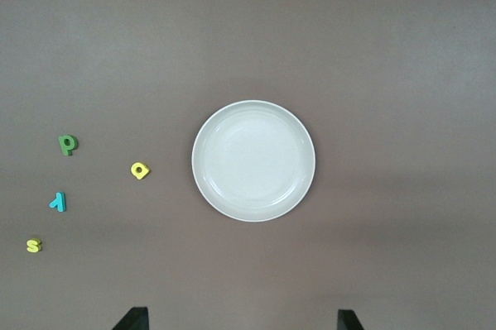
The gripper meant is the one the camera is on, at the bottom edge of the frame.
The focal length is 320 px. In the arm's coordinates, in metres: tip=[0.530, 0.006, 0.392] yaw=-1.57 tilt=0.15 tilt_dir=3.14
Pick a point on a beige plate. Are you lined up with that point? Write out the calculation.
Beige plate: pixel (253, 160)
Spot straight below the gripper: (258, 173)
Offset right in the image ~ -0.007 m
Offset up in the image ~ 0.021 m
Image right, in the arm's axes = (cos(yaw), sin(yaw)) = (cos(-1.57), sin(-1.57)) = (0.001, -1.000)
Image up, in the arm's axes = (-sin(yaw), cos(yaw)) = (1.000, 0.001)
Move = offset right * image right + offset up * image up = -0.007 * (0.001, -1.000) + 0.021 * (1.000, 0.001) = (0.021, 0.007) m
Goal = tip + move = (0.530, 0.006) + (0.021, 0.007) = (0.551, 0.013) m
Distance to move = sqrt(0.021**2 + 0.007**2) = 0.022 m
Lined up (within 0.02 m)? 0.022 >= 0.02, so no
